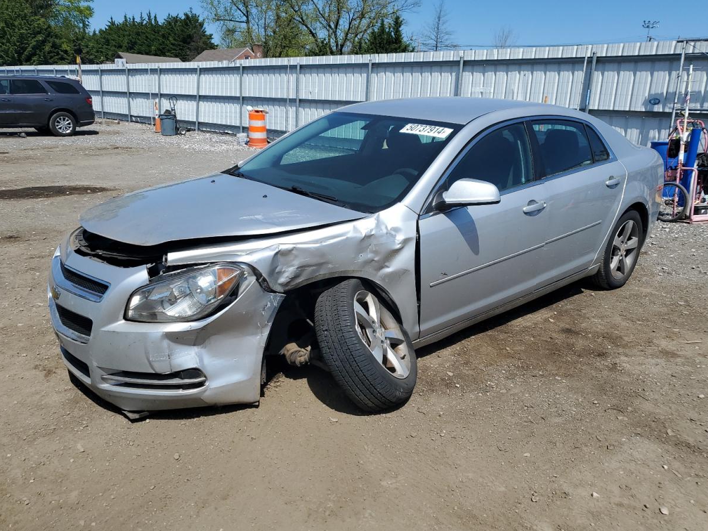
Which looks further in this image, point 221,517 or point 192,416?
point 192,416

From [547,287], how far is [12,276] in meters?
4.62

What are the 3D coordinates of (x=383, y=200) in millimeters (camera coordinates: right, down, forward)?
(172, -380, 3608)

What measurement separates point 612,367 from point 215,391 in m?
2.66

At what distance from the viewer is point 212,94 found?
2184 centimetres

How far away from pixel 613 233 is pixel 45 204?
766cm

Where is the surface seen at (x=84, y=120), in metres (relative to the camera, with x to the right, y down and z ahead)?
(-8.64, -4.66, 19.67)

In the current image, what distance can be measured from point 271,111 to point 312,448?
17562mm

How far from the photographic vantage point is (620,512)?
272 centimetres

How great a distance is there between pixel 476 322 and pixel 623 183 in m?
2.01

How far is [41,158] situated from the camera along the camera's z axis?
47.6 feet

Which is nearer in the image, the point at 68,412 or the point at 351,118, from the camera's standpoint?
the point at 68,412

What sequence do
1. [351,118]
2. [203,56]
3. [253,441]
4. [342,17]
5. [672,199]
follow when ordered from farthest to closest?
[203,56] → [342,17] → [672,199] → [351,118] → [253,441]

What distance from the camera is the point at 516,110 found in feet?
14.6

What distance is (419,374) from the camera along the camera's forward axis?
3.91 metres

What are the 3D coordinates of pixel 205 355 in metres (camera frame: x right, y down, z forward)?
(-0.71, 0.43, 2.94)

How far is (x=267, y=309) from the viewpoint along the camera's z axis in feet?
10.00

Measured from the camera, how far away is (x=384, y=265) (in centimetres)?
344

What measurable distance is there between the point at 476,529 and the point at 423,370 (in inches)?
57.2

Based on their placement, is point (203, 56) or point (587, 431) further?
point (203, 56)

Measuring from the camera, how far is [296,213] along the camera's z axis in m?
3.34

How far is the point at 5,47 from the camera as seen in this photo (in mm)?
56365

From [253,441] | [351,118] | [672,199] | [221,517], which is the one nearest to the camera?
[221,517]
